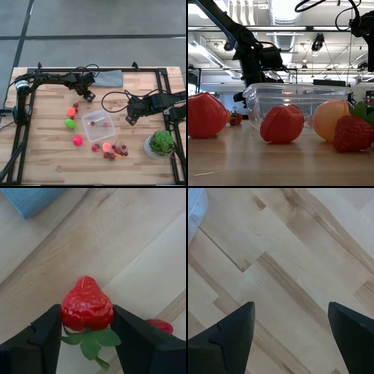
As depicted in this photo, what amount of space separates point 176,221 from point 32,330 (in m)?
0.12

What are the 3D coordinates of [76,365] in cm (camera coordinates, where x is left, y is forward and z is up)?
(1.2, 12.0, -6.2)

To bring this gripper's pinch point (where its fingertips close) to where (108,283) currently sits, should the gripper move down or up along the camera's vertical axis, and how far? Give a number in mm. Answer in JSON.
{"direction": "up", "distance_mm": 18}

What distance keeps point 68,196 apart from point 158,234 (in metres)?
0.07

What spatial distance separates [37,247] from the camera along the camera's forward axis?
10.8 centimetres

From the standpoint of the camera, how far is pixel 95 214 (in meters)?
0.12

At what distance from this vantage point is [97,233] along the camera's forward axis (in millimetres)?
118

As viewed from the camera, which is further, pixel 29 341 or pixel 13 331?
pixel 13 331

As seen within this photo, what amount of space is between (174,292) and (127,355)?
0.07 meters

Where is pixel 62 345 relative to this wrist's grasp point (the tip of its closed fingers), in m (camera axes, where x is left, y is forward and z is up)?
(0.017, 0.007, -0.026)

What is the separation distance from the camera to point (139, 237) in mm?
125

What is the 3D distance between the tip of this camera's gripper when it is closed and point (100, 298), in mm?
19

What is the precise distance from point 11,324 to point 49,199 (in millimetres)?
86

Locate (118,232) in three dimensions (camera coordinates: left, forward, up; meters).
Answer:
(-0.017, 0.121, 0.034)

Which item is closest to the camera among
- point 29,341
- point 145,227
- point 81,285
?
point 29,341

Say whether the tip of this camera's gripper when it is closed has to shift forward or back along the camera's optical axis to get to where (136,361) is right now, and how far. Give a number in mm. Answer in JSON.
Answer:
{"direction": "back", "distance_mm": 37}

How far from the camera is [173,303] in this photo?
0.442ft

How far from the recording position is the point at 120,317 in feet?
0.29

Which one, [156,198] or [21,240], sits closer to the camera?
[21,240]

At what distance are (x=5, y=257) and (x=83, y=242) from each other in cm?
5.3

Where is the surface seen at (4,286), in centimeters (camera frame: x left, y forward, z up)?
(5.9, 10.5, -0.4)

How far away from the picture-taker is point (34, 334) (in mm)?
63

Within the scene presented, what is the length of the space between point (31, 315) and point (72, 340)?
36mm

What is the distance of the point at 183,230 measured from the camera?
0.13 m

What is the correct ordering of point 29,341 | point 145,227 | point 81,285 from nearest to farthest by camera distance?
point 29,341
point 81,285
point 145,227

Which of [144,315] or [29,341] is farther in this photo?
[144,315]

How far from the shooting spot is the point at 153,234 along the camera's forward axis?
127 millimetres
